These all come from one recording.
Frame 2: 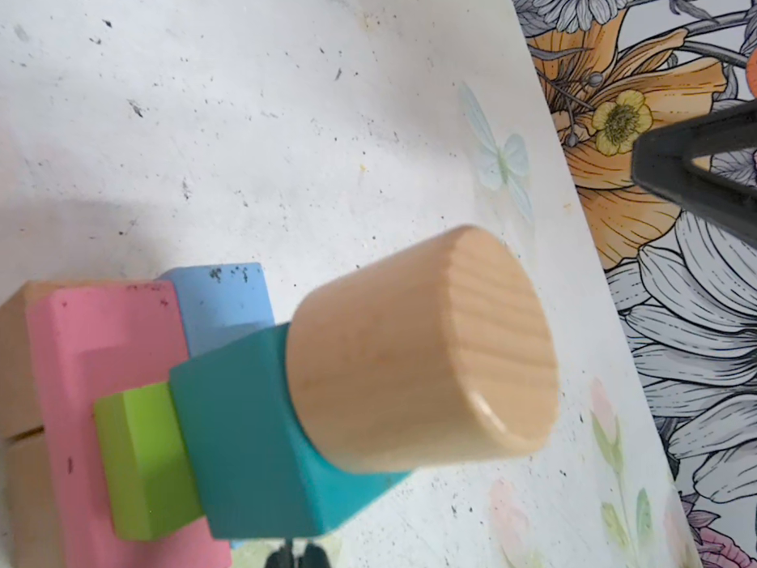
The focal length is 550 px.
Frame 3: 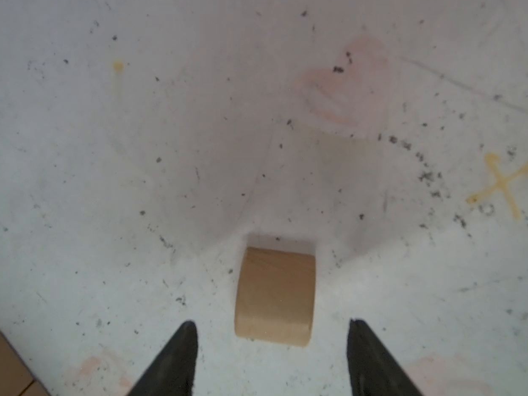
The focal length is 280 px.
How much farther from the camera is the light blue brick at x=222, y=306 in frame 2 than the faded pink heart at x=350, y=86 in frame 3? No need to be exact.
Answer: 3 centimetres.
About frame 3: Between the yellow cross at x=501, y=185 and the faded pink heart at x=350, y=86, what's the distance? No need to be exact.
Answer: ~7 centimetres.
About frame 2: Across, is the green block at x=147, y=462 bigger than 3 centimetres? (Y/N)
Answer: N.
